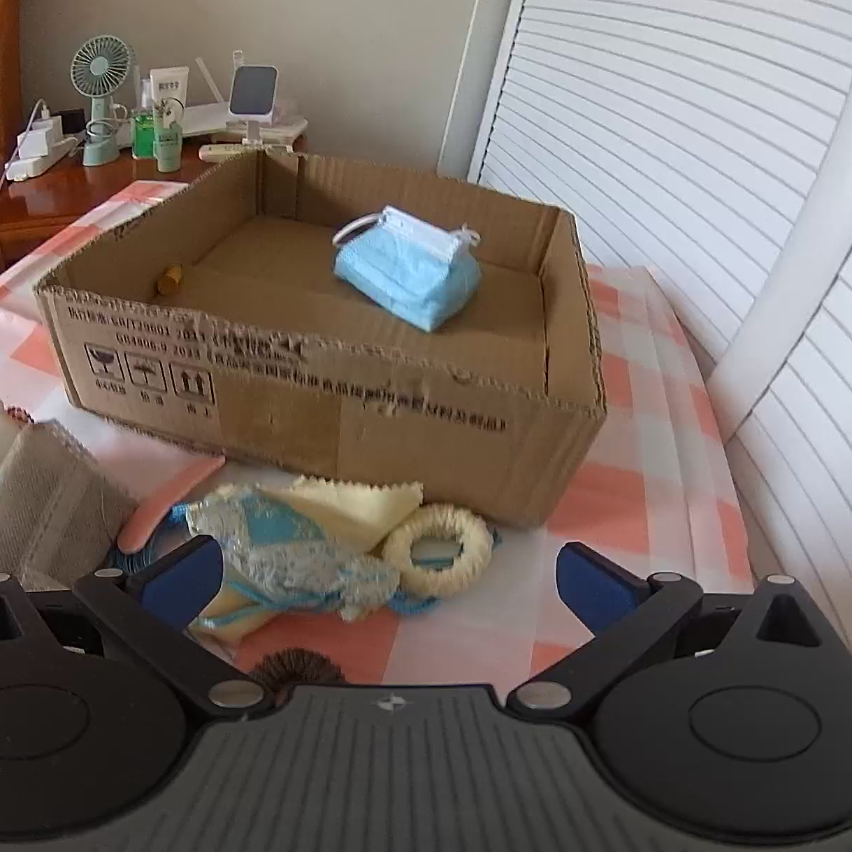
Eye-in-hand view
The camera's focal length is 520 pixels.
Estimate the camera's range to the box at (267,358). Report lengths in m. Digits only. 0.191
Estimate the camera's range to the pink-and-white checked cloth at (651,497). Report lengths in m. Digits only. 0.259
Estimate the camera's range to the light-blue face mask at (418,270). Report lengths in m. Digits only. 0.293
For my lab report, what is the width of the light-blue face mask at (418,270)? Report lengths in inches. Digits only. 2.3
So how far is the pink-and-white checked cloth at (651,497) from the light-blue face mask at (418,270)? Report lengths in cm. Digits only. 18.4
